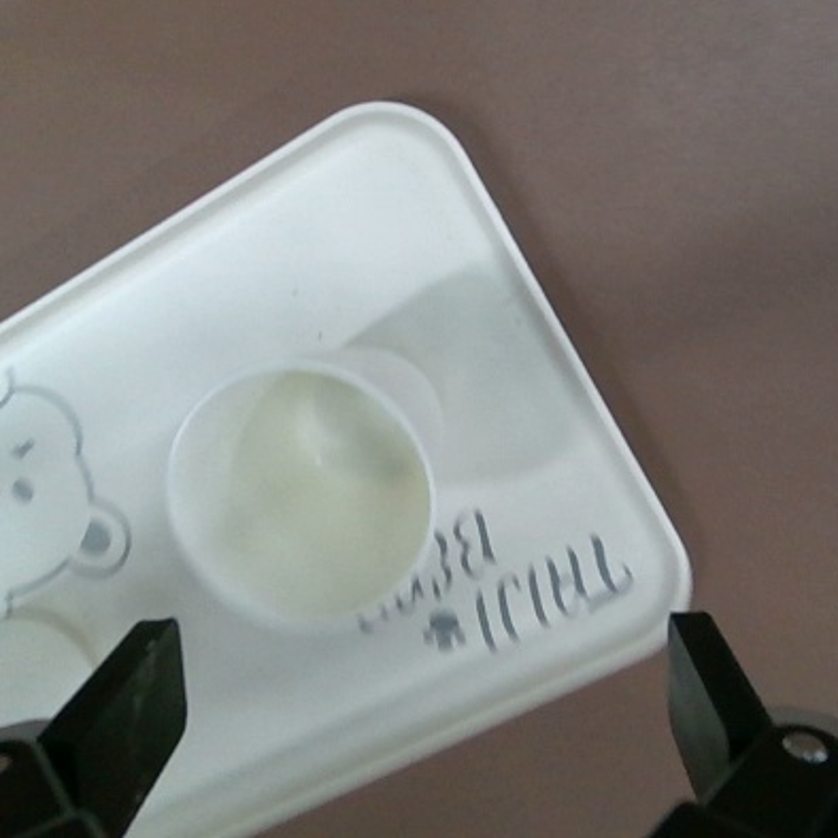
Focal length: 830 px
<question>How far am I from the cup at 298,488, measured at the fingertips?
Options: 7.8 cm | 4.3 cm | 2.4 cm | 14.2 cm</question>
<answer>14.2 cm</answer>
